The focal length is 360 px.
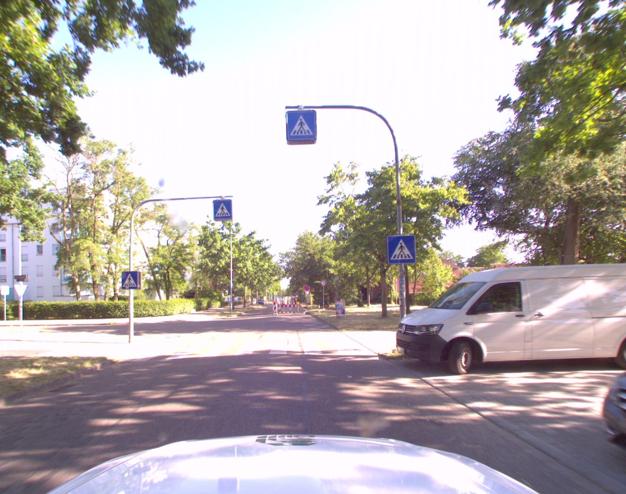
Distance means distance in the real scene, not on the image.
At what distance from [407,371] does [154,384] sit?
504 centimetres

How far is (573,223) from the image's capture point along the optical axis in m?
22.9

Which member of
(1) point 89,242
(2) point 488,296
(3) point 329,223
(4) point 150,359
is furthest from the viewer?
(1) point 89,242

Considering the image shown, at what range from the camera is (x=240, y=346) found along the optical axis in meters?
11.3

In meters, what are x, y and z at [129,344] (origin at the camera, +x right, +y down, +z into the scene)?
(-7.02, 3.66, 12.91)

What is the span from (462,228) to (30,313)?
3666 centimetres

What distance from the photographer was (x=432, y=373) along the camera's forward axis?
7071 millimetres

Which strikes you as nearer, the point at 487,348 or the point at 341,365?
the point at 487,348

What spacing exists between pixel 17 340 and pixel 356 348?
14.1m

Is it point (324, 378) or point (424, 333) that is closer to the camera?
point (324, 378)

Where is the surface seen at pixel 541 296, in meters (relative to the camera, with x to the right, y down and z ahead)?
(4.48, 1.01, 7.54)

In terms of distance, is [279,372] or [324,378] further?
[279,372]

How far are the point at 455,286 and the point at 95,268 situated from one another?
108 ft

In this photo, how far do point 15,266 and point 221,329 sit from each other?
146 feet

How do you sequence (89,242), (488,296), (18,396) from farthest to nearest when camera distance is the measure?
(89,242)
(488,296)
(18,396)

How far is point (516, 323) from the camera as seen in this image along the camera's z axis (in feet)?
24.0

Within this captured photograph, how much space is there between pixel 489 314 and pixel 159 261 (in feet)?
138

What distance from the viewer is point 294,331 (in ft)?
53.1

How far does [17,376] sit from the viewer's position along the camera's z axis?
21.6 ft

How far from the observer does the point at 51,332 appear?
18584mm

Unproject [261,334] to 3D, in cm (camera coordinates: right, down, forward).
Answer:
(-222, 368, 1487)

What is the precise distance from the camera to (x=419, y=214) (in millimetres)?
22366

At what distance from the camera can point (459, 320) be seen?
7.28 metres
